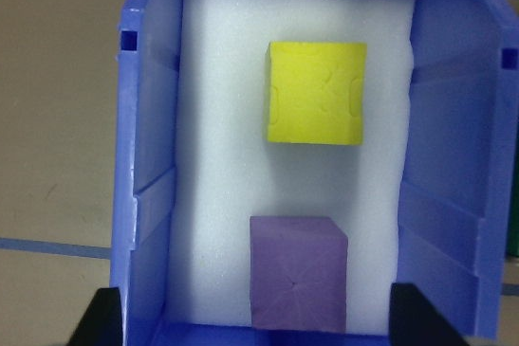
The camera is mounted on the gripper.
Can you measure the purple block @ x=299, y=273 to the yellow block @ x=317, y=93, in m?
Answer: 0.112 m
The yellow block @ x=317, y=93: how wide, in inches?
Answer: 2.3 in
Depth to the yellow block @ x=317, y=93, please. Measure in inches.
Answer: 10.6 in
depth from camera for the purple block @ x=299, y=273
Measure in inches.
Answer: 10.7 in
